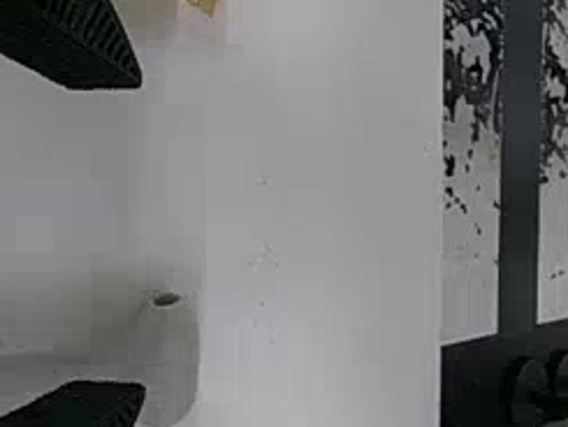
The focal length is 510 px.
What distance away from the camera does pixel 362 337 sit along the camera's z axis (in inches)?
17.04

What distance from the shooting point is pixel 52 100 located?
29.5cm

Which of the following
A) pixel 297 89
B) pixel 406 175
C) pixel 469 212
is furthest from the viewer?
pixel 469 212

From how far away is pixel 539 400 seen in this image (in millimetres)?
1942

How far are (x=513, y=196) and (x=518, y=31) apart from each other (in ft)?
2.23

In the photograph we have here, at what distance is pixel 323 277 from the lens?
1.338 feet

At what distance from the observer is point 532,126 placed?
81.82 inches

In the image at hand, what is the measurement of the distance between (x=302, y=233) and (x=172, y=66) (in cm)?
15.2

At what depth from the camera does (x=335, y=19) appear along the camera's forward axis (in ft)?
1.38

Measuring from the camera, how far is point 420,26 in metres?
0.48

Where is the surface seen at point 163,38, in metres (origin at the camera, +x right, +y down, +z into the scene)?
(-0.076, -0.112, 0.334)

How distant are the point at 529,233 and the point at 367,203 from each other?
1892 millimetres

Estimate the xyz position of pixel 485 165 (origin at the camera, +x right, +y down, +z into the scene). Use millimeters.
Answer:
(767, -181, 1858)

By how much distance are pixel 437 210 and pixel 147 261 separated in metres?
0.30

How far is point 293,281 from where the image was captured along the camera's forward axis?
39.0 cm

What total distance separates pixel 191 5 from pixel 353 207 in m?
0.20

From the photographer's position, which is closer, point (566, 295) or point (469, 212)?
point (469, 212)

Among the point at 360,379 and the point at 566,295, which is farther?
the point at 566,295

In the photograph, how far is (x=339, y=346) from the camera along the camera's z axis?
16.42 inches

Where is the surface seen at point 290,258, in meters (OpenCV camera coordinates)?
(0.006, 0.035, 0.389)

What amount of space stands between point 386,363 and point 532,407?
1927mm

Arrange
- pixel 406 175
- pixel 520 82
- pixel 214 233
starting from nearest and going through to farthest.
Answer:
pixel 214 233 → pixel 406 175 → pixel 520 82

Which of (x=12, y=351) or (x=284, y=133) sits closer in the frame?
(x=12, y=351)
